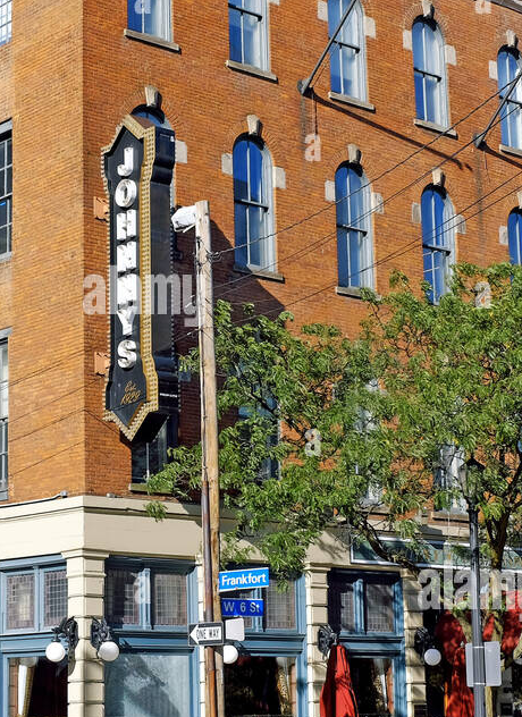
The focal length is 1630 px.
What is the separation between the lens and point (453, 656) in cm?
3044

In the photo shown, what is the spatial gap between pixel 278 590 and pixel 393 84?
36.8 feet

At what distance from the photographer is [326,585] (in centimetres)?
3012

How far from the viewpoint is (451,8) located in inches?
1407

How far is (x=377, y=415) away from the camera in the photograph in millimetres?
24125

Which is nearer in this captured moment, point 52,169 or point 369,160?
point 52,169

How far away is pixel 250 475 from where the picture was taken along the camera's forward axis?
25.9 meters

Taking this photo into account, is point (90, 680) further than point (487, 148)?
No

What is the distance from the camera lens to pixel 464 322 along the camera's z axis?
23861 mm

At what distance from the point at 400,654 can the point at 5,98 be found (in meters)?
12.8

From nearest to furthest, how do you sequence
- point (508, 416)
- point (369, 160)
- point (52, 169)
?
point (508, 416) → point (52, 169) → point (369, 160)

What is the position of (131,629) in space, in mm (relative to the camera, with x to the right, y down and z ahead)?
(-2120, 4418, 26567)

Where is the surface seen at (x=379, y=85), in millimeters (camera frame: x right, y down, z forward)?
(2420, -5591, 33634)

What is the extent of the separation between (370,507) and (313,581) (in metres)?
1.79

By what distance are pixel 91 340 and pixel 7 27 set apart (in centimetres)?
694

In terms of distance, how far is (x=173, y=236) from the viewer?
87.9 feet

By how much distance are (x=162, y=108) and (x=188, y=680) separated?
998cm

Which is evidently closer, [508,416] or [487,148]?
[508,416]

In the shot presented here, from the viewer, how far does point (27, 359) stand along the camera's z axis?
91.3ft

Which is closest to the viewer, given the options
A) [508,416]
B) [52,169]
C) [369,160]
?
[508,416]

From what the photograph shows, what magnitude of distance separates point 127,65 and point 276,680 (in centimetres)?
1113

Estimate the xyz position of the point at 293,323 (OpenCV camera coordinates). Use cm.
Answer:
(60, -65, 3052)

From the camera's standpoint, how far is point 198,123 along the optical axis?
29.5m
